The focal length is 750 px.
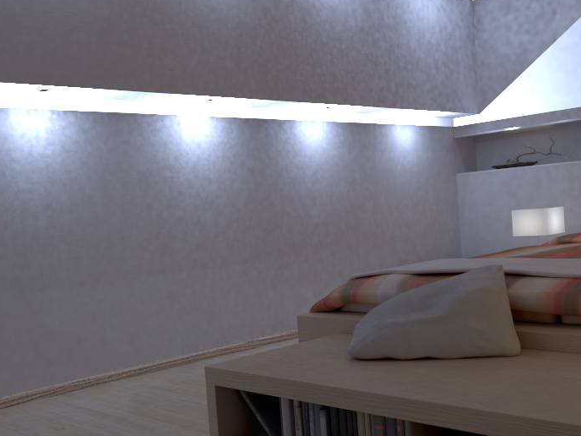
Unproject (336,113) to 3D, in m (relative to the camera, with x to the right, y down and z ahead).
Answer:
(0.29, -0.67, 4.86)

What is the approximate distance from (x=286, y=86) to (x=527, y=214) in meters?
1.81

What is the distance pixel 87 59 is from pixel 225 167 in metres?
1.09

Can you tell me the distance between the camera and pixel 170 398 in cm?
315

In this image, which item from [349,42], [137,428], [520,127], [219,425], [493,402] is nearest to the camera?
[493,402]

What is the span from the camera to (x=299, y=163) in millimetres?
4593

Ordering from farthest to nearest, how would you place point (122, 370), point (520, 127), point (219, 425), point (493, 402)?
point (520, 127) > point (122, 370) > point (219, 425) > point (493, 402)

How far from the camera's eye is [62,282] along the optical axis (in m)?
3.41

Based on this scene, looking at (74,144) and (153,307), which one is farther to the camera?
(153,307)

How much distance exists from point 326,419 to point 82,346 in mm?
1795

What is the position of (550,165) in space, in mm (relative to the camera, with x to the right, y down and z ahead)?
(1791, -362, 5337)

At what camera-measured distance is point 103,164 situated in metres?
3.60

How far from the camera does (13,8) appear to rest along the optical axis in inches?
121

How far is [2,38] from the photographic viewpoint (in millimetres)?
3027

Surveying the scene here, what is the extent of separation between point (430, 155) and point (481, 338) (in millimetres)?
3569

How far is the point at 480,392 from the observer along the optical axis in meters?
1.77

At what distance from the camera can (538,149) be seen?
5709 mm

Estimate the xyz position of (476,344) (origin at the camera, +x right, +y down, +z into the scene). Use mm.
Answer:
(525, 358, 2146)

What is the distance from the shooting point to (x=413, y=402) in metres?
1.74

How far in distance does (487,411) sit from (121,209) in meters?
2.44

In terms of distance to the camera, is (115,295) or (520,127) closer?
(115,295)

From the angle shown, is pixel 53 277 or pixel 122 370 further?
pixel 122 370

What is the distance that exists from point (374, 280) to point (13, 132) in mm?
1727
